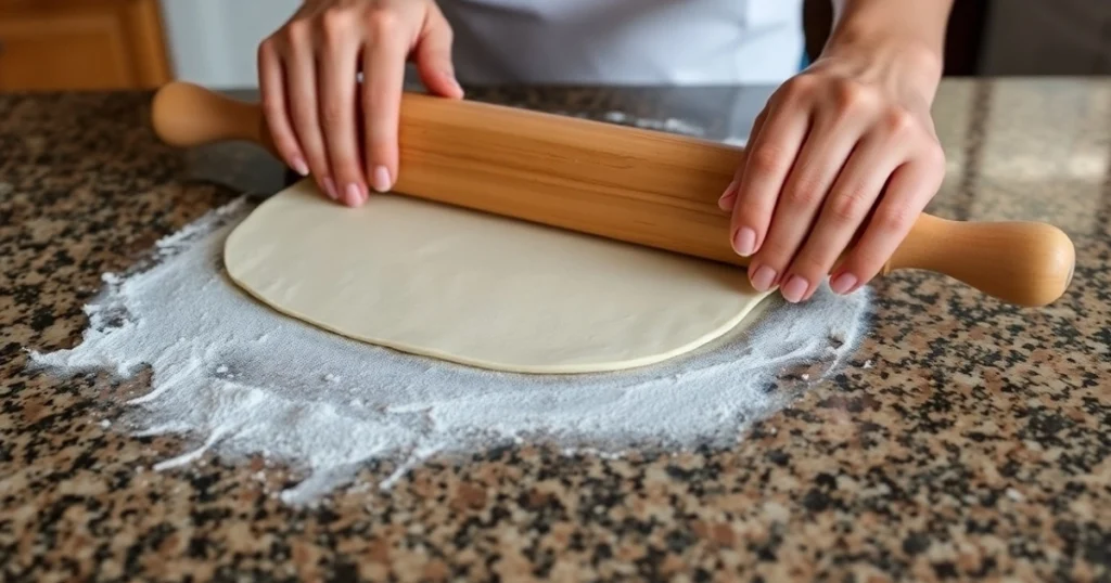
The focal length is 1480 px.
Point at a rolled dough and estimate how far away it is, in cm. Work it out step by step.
Position in the image: (477, 283)
Edges: (225, 248), (740, 319)
Span in pixels = √((740 − 225)² + (319 − 248)²) = 520 px
Real span ≈ 23.0 cm
Distance from the camera = focal length × real span ÷ span in pixels = 1480 × 23.0 ÷ 520 = 65.5 cm
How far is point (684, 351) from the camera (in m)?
0.609
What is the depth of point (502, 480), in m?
0.540
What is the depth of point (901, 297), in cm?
65.9
